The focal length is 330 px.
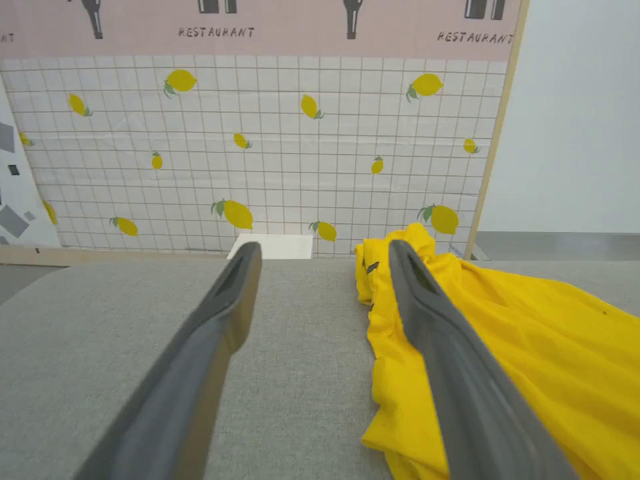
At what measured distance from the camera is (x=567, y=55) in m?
0.864

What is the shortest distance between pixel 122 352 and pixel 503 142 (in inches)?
42.47

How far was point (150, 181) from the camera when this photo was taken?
0.867 m

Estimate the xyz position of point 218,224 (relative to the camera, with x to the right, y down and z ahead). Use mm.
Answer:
(-294, -46, 928)

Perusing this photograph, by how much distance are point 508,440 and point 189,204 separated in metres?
0.945

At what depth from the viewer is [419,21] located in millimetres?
693

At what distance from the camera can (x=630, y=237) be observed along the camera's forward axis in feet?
3.694

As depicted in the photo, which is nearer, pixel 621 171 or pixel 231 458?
pixel 231 458

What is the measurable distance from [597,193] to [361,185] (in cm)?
81.6

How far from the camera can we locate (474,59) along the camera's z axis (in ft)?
2.385

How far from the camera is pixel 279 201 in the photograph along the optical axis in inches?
35.22

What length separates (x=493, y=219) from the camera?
1.100 meters

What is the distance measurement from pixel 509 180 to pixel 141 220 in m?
1.133

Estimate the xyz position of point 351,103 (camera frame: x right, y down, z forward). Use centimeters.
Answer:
(7.5, -33.1, 77.3)

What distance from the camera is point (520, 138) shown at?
97.2 cm

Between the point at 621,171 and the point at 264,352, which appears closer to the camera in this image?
the point at 264,352

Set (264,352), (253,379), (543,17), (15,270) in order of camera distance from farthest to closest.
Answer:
(15,270) > (543,17) > (264,352) > (253,379)

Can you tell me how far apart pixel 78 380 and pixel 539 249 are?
132.2 cm

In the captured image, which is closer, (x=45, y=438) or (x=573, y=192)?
(x=45, y=438)

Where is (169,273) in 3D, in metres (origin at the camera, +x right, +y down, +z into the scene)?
(-0.187, 0.042, 0.400)

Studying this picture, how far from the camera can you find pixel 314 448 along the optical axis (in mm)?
211

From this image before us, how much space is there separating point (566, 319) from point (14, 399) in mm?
466

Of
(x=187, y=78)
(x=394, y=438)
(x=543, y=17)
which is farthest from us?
(x=543, y=17)
